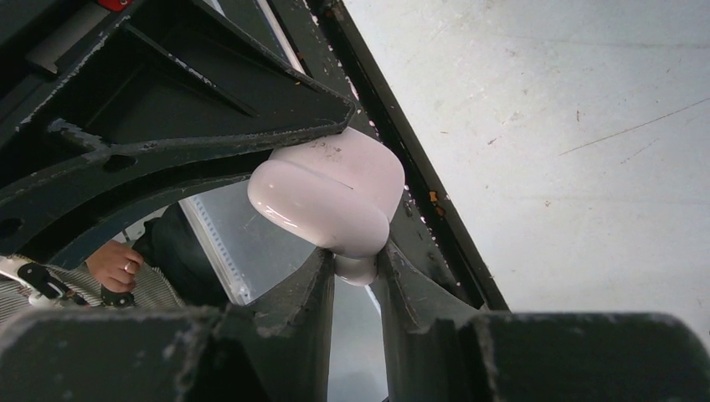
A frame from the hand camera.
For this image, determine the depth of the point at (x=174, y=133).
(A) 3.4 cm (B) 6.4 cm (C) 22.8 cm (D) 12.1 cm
D
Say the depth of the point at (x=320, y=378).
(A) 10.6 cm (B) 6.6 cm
A
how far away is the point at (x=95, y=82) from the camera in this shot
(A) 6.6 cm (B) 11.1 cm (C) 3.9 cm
B
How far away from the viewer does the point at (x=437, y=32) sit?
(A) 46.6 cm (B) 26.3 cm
B
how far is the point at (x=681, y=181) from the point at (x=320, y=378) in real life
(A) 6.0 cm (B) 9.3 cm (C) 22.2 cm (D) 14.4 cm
C
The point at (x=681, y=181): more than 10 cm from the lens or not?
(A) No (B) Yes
B
